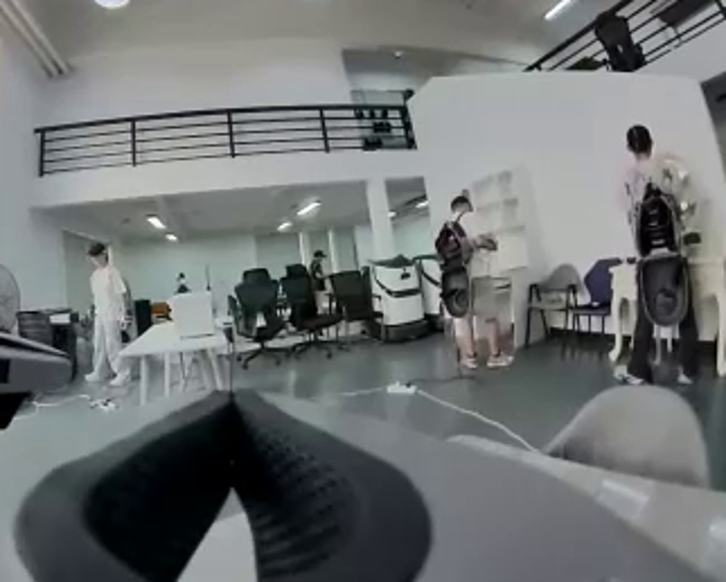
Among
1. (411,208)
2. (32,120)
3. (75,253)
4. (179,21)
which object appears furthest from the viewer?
(411,208)

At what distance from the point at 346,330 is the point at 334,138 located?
306.8 cm

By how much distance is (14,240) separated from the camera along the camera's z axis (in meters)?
2.938

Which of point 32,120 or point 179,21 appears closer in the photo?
point 32,120

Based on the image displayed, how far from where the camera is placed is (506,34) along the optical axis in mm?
6287

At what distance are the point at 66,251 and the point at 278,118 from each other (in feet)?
14.728

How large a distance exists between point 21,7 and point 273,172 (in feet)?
14.844

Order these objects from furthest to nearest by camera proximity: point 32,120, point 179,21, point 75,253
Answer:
1. point 75,253
2. point 179,21
3. point 32,120

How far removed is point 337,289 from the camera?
496.6 cm

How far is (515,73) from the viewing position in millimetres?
3804

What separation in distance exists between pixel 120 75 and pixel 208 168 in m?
2.271

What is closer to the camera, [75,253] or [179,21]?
[179,21]

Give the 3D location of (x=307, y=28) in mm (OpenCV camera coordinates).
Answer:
(-651, -4553, 4861)

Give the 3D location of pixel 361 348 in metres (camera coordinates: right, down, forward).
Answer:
(-0.003, 0.792, 4.888)

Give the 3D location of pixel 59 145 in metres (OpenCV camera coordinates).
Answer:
(-4.580, -2.172, 3.476)

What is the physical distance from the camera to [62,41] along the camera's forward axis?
3.096 meters

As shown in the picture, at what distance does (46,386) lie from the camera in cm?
18.2

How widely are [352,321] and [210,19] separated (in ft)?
18.041

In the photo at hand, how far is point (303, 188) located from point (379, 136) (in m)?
1.766

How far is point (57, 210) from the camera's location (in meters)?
3.703

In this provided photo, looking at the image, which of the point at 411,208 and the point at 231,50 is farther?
the point at 411,208

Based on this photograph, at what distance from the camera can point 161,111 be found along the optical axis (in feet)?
13.314

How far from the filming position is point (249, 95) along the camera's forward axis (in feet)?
15.093
